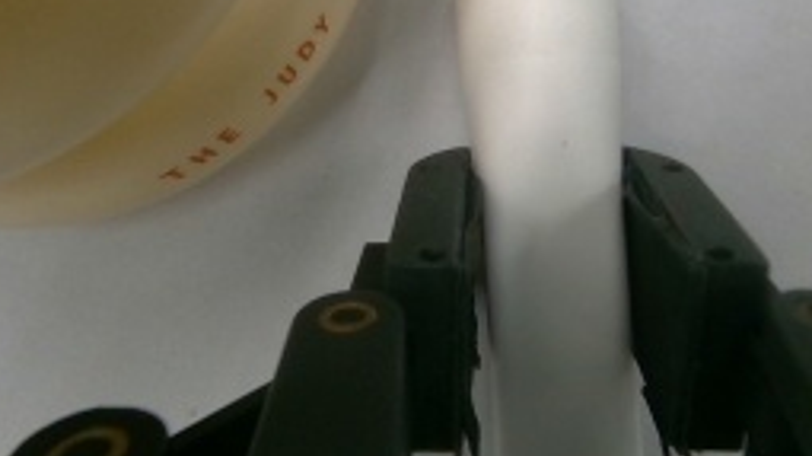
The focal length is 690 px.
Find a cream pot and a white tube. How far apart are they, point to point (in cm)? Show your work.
Cream pot: at (97, 23), depth ~ 6.0 cm
White tube: at (539, 103), depth ~ 7.9 cm
Offset across the image ~ 4.1 cm
Depth offset = 7.9 - 6.0 = 1.9 cm
Distance = sqrt(offset across the image**2 + depth offset**2) = sqrt(4.1**2 + 1.9**2) = 4.5 cm
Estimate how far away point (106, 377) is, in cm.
11.3
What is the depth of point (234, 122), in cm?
9.2
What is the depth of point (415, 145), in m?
0.115
